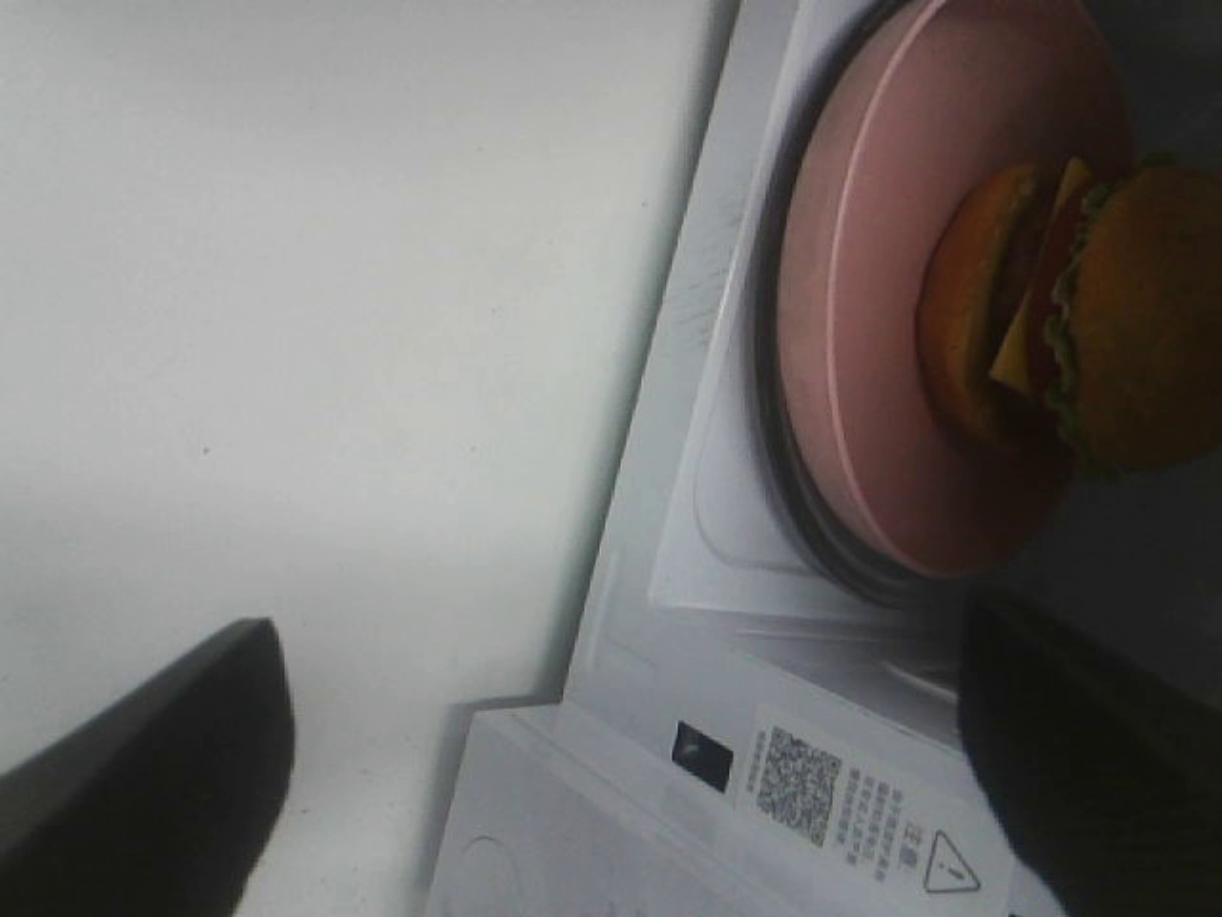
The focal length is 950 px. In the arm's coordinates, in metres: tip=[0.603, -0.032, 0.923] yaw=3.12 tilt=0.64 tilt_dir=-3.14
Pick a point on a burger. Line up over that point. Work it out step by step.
Burger: at (1072, 306)
Spot straight below the gripper: (202, 355)
Gap right in the picture ≈ 0.217 m
Gap up in the picture ≈ 0.008 m
Picture right, in the arm's axes = (cos(yaw), sin(yaw)) = (cos(3.12), sin(3.12)) = (-1.000, 0.022)
Picture up, in the arm's axes = (-sin(yaw), cos(yaw)) = (-0.022, -1.000)
Move = gap right · picture right + gap up · picture up = 0.217 · (-1.000, 0.022) + 0.008 · (-0.022, -1.000) = (-0.217, -0.003) m
Target = tip + move = (0.603, -0.032) + (-0.217, -0.003) = (0.386, -0.035) m
Distance to move = √((-0.217)² + (-0.003)²) = 0.217 m
Lined up to begin with (within 0.02 m)? 0.217 ≥ 0.02, so no
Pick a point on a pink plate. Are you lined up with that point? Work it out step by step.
Pink plate: at (961, 90)
Spot straight below the gripper: (202, 355)
Gap right in the picture ≈ 0.242 m
Gap up in the picture ≈ 0.066 m
Picture right, in the arm's axes = (cos(yaw), sin(yaw)) = (cos(3.12), sin(3.12)) = (-1.000, 0.022)
Picture up, in the arm's axes = (-sin(yaw), cos(yaw)) = (-0.022, -1.000)
Move = gap right · picture right + gap up · picture up = 0.242 · (-1.000, 0.022) + 0.066 · (-0.022, -1.000) = (-0.243, -0.061) m
Target = tip + move = (0.603, -0.032) + (-0.243, -0.061) = (0.360, -0.093) m
Distance to move = √((-0.243)² + (-0.061)²) = 0.251 m
Lined up (within 0.02 m)? 0.251 ≥ 0.02, so no
